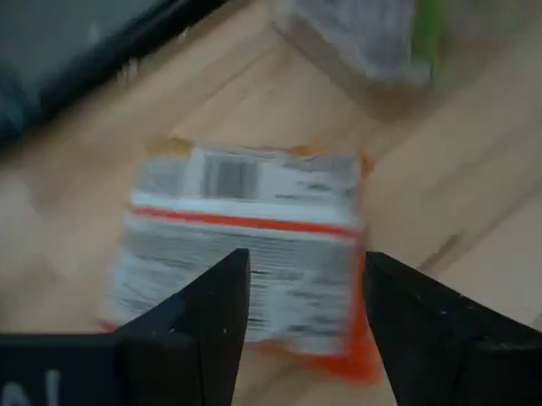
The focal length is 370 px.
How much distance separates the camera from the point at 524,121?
0.21 m

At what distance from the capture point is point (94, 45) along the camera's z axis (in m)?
0.26

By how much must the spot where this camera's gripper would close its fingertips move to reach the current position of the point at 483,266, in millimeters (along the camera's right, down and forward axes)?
(100, 14, 80)

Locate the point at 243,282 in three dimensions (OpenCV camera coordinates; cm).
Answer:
(-0.7, 1.9, 9.0)

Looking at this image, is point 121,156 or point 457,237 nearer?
point 457,237

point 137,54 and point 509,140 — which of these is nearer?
point 509,140

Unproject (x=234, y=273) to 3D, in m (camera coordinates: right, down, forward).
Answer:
(-0.009, 0.017, 0.087)

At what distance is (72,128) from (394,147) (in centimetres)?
21.3

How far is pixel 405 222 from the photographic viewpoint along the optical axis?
0.663ft

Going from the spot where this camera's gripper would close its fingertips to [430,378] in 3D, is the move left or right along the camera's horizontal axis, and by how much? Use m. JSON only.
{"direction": "right", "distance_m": 0.018}

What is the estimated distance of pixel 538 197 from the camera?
198mm

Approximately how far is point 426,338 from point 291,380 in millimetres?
130

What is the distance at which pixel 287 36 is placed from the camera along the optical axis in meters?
0.26

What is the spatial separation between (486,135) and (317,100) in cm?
10.4

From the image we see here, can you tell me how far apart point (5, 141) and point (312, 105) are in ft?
0.69

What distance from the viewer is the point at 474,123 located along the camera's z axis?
0.715 ft

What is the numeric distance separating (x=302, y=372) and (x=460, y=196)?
129 millimetres

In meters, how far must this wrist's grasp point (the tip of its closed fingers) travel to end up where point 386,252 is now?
0.10

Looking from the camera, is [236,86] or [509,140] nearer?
[509,140]

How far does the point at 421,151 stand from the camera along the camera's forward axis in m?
0.22

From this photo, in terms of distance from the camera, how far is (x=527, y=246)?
0.623 feet

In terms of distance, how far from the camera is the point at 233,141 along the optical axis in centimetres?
23.4

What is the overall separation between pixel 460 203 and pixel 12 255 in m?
0.27

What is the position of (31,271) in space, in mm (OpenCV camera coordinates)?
(-144, 41, 220)

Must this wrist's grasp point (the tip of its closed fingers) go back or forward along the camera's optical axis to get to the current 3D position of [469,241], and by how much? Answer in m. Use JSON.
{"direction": "forward", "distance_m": 0.085}
